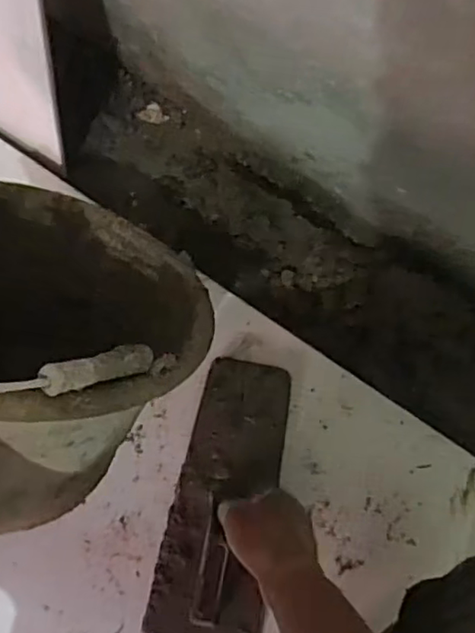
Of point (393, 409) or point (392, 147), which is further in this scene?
point (393, 409)

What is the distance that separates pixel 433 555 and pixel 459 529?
4.0 cm

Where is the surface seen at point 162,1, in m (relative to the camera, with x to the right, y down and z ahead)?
(-0.064, -0.269, 0.507)

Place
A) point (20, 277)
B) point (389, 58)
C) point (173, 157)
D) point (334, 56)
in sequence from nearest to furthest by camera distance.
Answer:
point (389, 58) → point (334, 56) → point (20, 277) → point (173, 157)

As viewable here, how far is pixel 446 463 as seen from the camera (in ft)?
2.19

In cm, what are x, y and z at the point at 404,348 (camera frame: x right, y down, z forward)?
(19.2, 3.6, 70.2)

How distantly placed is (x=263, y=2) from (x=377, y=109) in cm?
11.4

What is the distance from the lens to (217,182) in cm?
69.3

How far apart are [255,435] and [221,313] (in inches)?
5.43

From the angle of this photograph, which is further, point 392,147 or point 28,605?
point 28,605

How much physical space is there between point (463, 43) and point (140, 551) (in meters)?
0.56

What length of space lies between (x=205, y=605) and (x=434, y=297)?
16.03 inches

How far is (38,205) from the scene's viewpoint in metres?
0.55

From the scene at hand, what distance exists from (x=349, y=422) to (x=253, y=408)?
0.354ft

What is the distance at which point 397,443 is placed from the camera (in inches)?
26.27

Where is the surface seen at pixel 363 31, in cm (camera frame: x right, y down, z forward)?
(7.8, -17.8, 37.3)

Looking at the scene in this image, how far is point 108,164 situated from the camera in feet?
2.44

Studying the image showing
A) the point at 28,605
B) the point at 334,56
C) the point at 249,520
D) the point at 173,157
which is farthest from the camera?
the point at 173,157

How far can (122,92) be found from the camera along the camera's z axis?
0.73m

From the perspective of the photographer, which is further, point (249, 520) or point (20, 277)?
point (20, 277)

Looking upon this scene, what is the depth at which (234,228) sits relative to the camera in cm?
69.7

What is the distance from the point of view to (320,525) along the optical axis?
65.8 cm

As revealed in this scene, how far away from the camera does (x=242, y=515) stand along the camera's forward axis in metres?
0.49
